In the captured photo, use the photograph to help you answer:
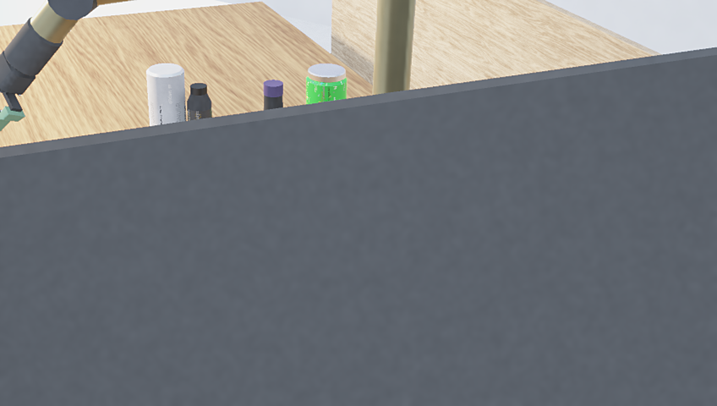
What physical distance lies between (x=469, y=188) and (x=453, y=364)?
205 millimetres

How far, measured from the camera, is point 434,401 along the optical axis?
1.053 meters

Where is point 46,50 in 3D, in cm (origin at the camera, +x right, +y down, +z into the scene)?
(-37.9, -18.5, 121.5)

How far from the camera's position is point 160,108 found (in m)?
1.784

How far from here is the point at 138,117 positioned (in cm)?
215.3

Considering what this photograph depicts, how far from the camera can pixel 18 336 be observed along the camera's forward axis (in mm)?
810

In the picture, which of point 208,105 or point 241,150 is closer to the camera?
point 241,150

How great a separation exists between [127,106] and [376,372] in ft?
4.511

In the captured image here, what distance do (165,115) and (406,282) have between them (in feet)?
3.089

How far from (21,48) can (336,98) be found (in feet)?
2.930

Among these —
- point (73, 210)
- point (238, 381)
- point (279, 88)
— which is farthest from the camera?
point (279, 88)

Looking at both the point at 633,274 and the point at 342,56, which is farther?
the point at 342,56

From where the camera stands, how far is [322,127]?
0.849 metres

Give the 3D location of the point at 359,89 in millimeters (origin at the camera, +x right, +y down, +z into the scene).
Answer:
(3, -267, 2352)

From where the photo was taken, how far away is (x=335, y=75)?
2.010 meters

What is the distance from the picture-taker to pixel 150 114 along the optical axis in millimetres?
1803

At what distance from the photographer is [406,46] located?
1163 mm

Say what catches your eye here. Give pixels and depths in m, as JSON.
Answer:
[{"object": "can", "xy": [166, 94], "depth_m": 1.771}]
